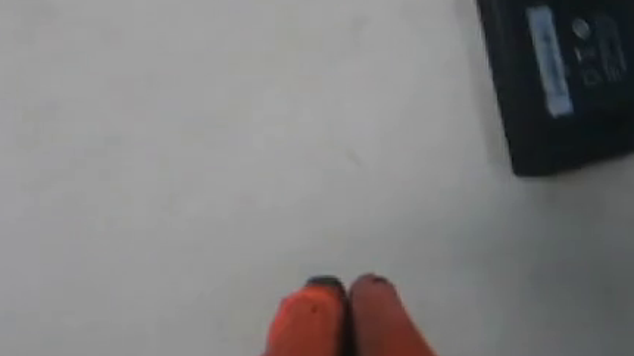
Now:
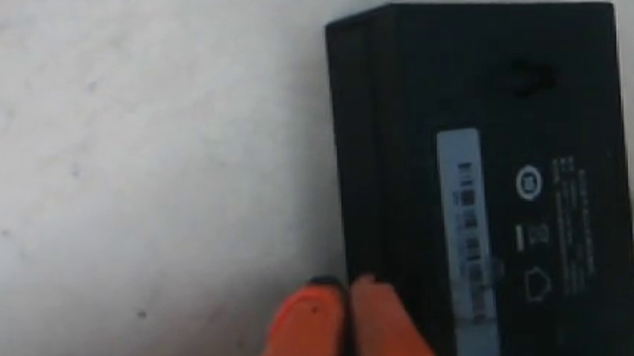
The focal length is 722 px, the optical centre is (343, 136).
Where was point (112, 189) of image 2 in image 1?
out of view
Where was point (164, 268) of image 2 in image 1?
out of view
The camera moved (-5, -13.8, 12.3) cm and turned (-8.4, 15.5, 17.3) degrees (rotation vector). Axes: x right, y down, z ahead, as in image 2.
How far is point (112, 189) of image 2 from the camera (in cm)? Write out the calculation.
Same point in image 1: out of view, so can't triangulate
Depth by eye ≈ 11.3 cm
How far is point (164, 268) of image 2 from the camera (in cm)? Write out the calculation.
Same point in image 1: out of view, so can't triangulate
Depth by eye ≈ 11.7 cm
